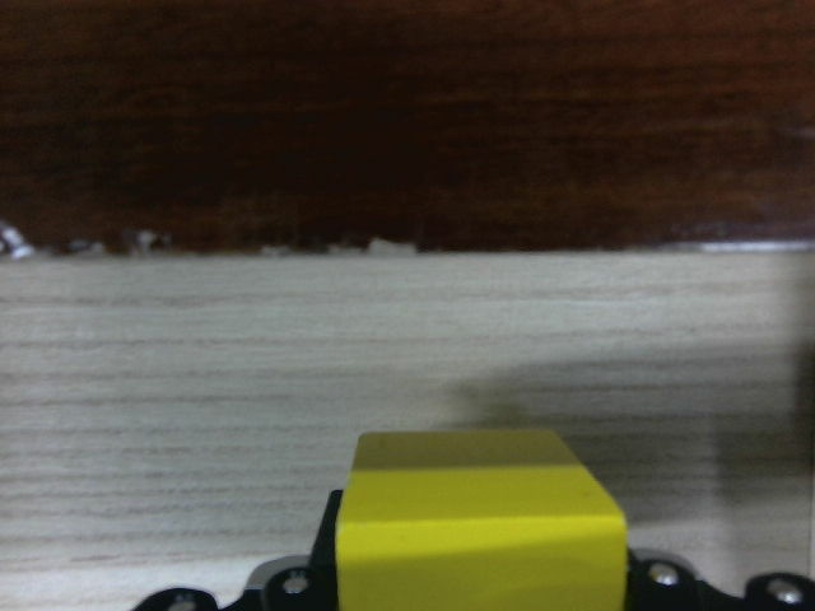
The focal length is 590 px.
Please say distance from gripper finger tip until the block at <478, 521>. 2.5 inches
